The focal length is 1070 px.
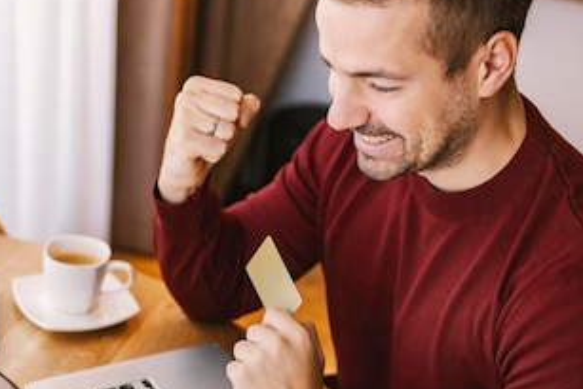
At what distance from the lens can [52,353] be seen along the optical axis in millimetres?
1229

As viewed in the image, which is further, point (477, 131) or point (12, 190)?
point (12, 190)

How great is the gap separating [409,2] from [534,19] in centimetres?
202

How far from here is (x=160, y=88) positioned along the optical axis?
279cm

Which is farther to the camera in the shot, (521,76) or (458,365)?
(521,76)

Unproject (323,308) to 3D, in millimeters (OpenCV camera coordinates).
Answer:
(87, 309, 2913)

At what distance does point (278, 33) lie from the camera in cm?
295

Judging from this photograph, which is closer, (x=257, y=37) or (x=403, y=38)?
(x=403, y=38)

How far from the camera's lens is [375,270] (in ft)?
4.48

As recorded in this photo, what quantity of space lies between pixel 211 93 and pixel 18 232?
60.8 inches

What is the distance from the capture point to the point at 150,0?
2.71 metres

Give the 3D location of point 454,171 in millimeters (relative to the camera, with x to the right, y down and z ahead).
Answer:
(187, -26, 1259)

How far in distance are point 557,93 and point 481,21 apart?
2029 mm

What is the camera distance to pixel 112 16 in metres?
2.64

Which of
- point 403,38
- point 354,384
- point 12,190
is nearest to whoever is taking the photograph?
point 403,38

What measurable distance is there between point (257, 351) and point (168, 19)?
1792 mm

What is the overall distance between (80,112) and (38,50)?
0.76 ft

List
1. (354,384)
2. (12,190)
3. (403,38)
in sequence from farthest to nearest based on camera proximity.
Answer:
(12,190)
(354,384)
(403,38)

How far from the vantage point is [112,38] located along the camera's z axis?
8.74 ft

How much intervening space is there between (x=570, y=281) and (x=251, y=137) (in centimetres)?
223

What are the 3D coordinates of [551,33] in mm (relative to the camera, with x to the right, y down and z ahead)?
(718, -446, 3067)

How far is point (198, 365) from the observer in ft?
4.08

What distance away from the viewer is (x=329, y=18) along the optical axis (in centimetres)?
118
